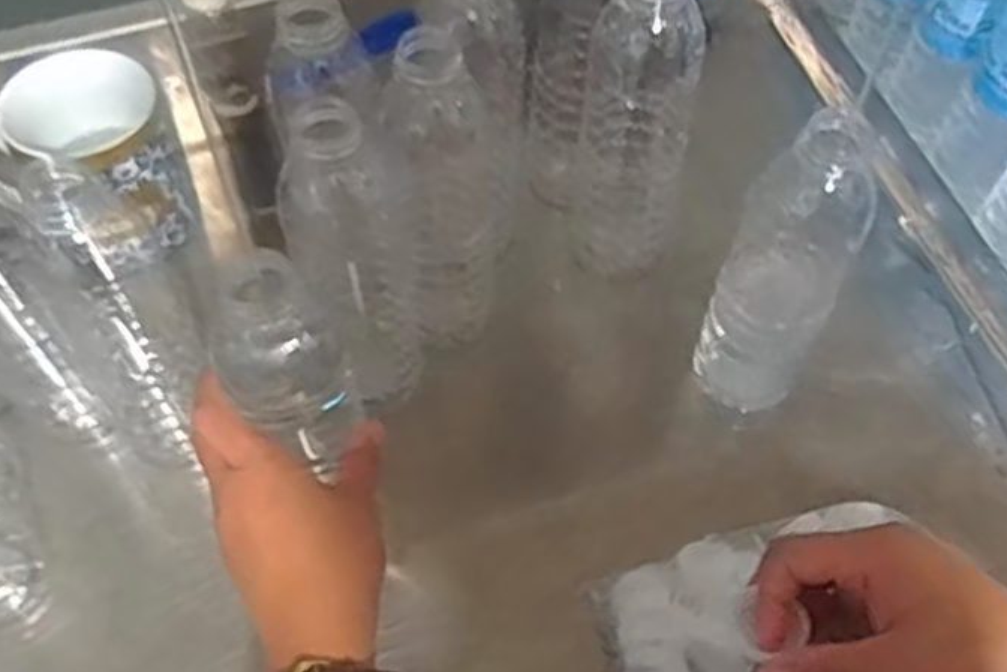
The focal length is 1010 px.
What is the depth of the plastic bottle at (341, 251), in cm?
53.1
